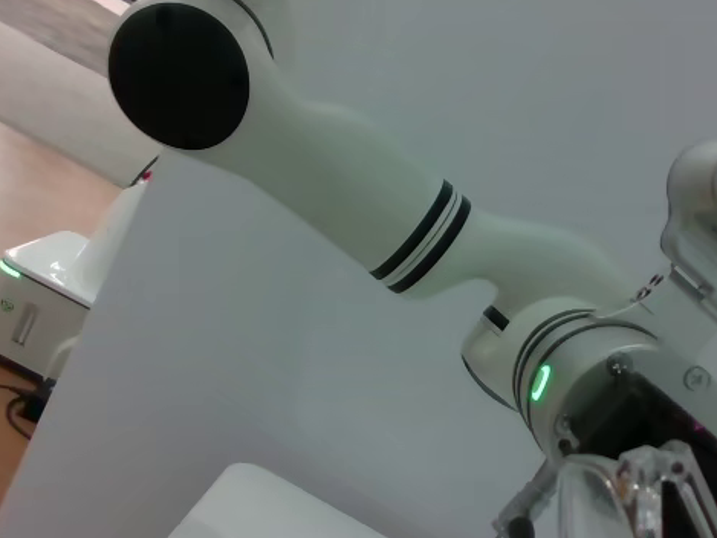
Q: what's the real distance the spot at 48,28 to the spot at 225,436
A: around 4517 mm
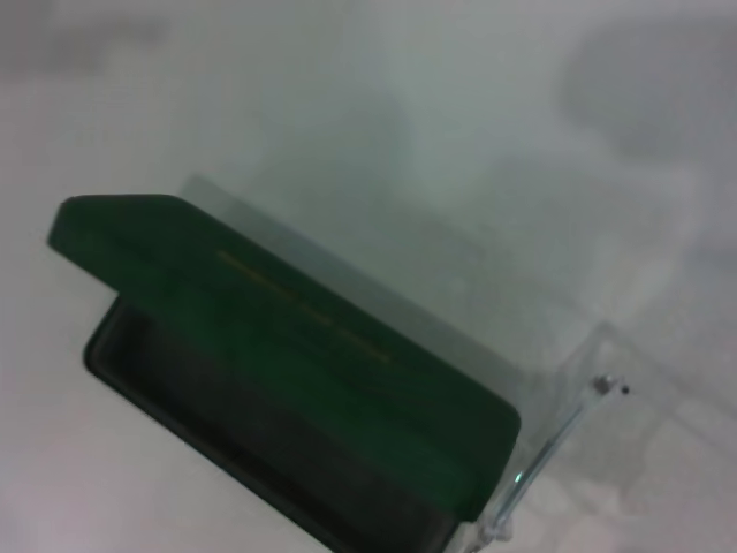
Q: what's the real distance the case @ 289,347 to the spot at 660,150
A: around 153 mm
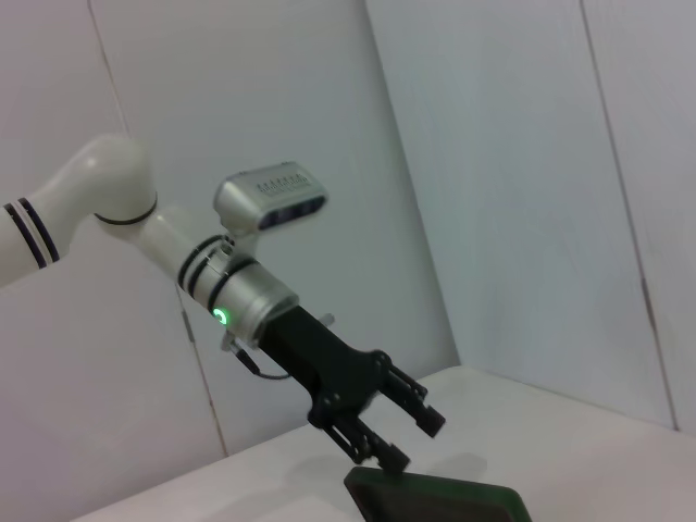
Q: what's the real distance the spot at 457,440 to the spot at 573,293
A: around 220 mm
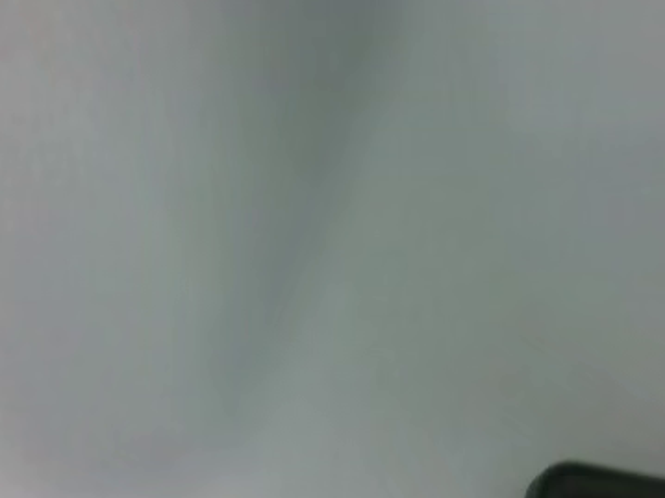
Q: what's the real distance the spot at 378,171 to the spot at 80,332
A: around 85 mm
